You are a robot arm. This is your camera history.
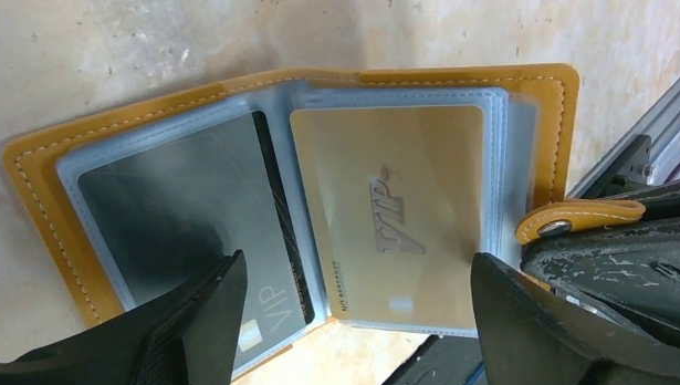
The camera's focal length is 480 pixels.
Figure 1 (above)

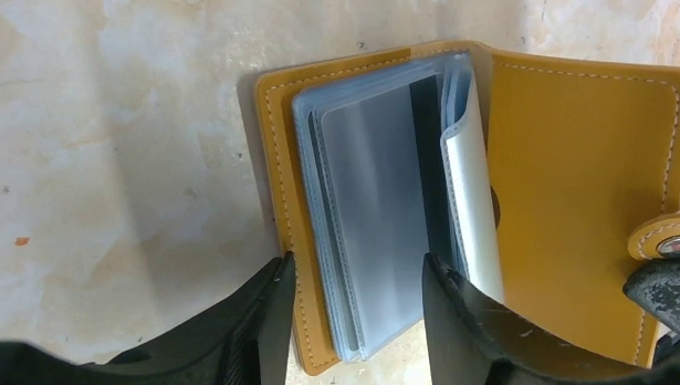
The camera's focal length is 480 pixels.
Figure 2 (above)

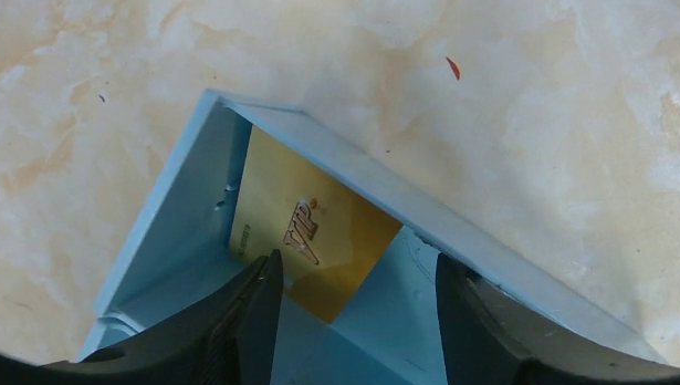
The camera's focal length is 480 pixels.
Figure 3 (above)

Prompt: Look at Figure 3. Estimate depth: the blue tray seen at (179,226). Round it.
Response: Around 15 cm.

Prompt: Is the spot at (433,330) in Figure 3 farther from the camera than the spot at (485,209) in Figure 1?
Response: Yes.

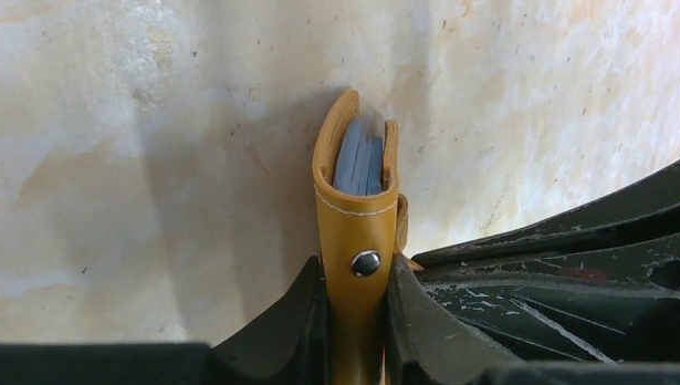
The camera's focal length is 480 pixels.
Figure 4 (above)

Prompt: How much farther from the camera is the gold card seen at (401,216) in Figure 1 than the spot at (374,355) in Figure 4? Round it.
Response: 3 cm.

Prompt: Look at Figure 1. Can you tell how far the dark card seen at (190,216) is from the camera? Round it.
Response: Around 14 cm.

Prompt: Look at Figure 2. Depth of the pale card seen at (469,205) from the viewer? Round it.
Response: Around 14 cm.

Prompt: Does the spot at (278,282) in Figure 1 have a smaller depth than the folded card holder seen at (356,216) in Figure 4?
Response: No.

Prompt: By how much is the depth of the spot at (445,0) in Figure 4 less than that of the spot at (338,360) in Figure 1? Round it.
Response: 5 cm.

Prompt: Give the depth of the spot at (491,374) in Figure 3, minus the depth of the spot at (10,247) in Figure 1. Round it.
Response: -4 cm.

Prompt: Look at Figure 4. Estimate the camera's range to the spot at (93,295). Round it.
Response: Around 12 cm.

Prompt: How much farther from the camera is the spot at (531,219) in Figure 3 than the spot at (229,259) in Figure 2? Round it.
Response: 4 cm.

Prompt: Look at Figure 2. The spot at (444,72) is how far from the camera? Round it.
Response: Around 16 cm.

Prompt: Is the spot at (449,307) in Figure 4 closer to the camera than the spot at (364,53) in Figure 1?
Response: Yes.

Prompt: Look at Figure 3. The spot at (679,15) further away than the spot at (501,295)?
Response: Yes.

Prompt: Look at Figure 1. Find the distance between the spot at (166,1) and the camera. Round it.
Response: Around 13 cm.

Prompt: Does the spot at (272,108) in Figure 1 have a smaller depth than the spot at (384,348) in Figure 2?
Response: Yes.

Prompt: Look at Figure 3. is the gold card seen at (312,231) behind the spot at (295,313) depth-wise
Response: No.

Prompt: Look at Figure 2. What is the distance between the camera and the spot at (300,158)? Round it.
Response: Around 14 cm.

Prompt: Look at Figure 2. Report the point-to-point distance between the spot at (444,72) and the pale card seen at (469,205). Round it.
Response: Around 5 cm.

